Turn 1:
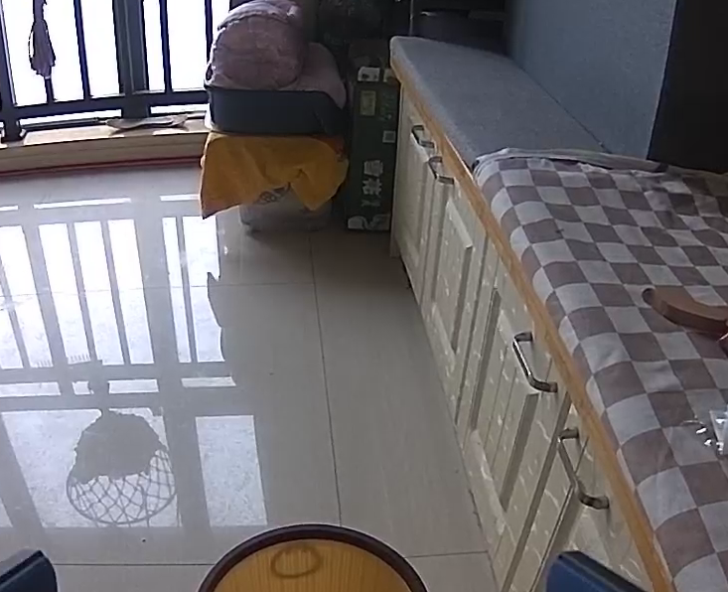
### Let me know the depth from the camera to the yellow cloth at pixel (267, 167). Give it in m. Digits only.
1.75

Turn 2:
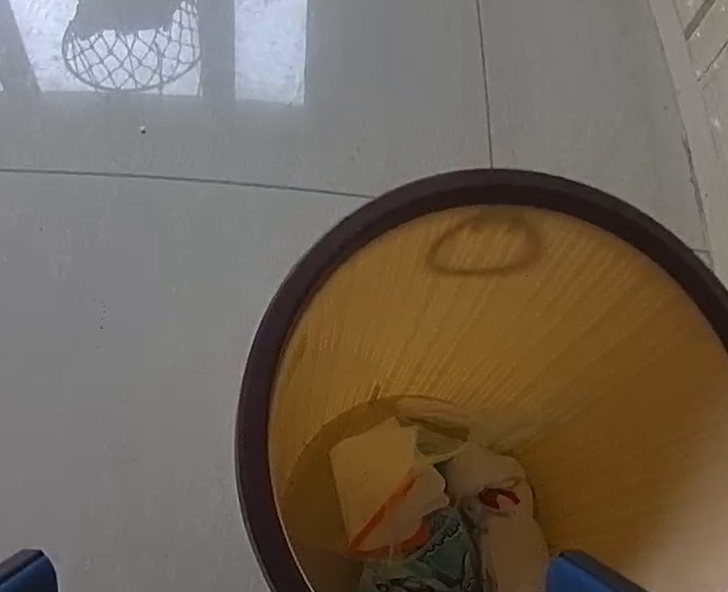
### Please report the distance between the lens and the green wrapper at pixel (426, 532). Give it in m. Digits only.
0.47

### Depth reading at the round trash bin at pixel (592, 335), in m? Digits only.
0.41

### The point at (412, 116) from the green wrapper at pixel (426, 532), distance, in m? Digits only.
0.39

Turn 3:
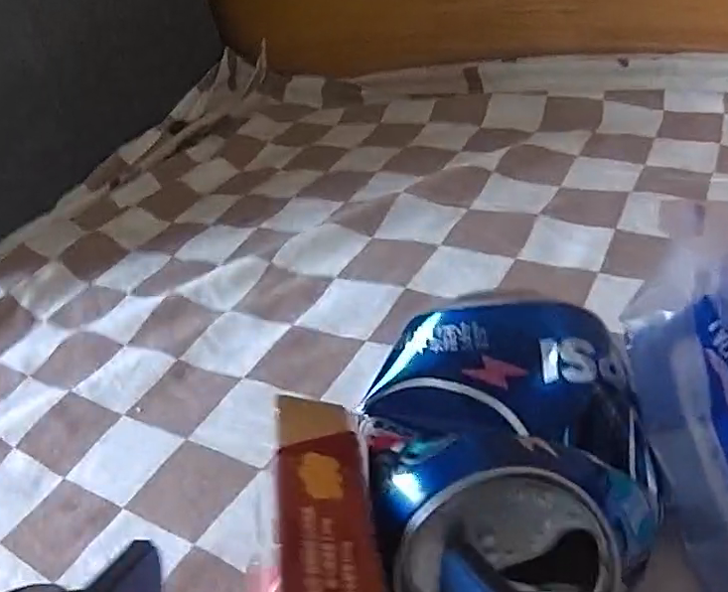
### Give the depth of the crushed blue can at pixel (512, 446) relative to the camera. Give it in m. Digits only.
0.16

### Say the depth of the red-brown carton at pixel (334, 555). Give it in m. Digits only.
0.15

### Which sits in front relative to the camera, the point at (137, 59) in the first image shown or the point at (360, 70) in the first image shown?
point at (360, 70) in the first image shown

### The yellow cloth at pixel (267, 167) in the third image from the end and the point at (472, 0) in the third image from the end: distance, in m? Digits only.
0.62

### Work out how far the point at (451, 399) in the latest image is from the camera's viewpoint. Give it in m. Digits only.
0.19

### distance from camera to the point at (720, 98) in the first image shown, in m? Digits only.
0.91

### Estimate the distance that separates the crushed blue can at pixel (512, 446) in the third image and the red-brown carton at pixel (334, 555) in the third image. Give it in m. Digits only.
0.05

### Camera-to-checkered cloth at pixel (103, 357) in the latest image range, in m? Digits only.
0.34

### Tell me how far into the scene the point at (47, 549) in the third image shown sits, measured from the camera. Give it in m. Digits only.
0.24

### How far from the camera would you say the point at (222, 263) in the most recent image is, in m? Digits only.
0.40

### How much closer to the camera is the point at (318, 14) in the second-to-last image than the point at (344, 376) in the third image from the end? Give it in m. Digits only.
0.73

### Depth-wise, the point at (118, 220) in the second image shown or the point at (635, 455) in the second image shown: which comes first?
point at (635, 455) in the second image shown

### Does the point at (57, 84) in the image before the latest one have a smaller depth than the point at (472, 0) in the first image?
yes

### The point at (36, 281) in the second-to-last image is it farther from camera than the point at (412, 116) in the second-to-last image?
no

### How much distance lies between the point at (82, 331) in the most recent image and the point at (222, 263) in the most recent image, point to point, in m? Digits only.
0.08

